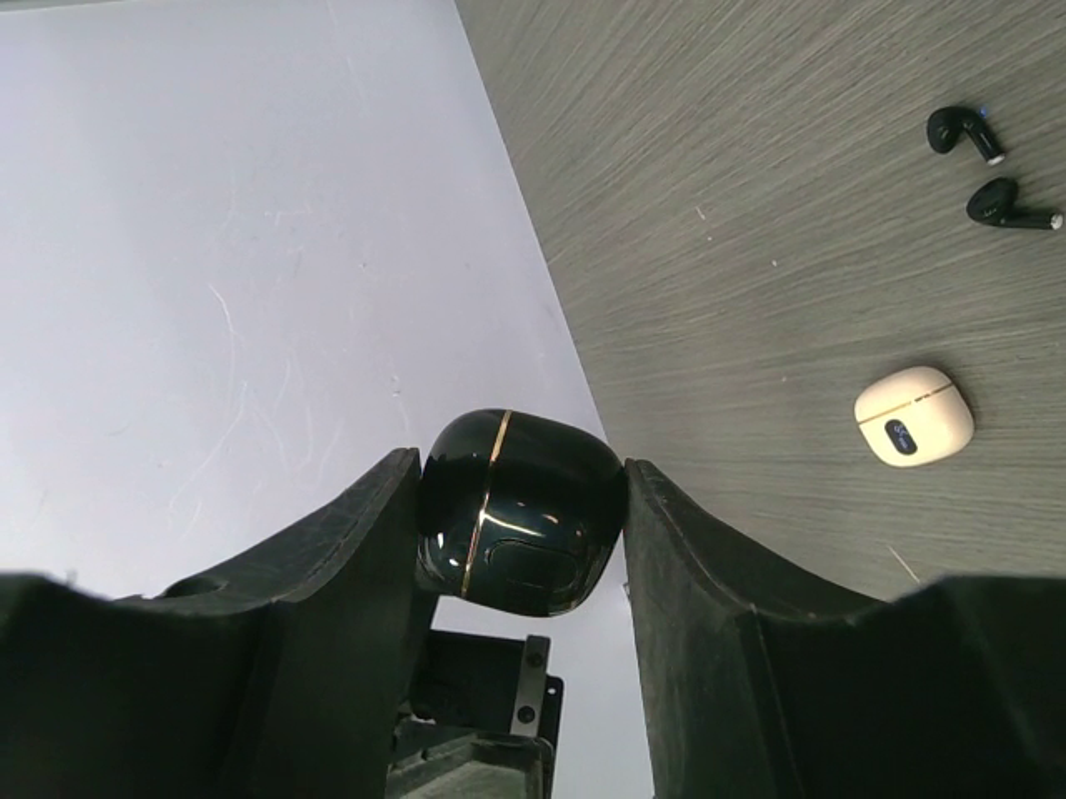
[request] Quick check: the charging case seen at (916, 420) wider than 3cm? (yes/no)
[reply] Yes
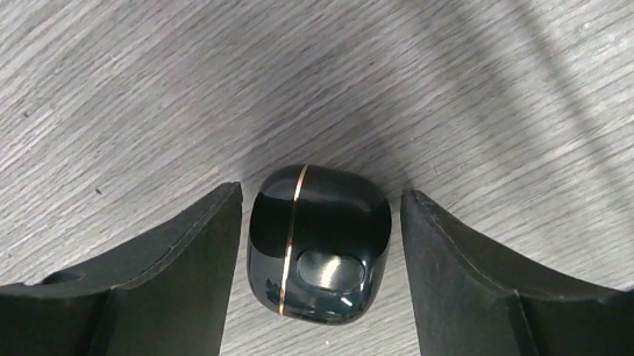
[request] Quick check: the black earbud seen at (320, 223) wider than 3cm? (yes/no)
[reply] Yes
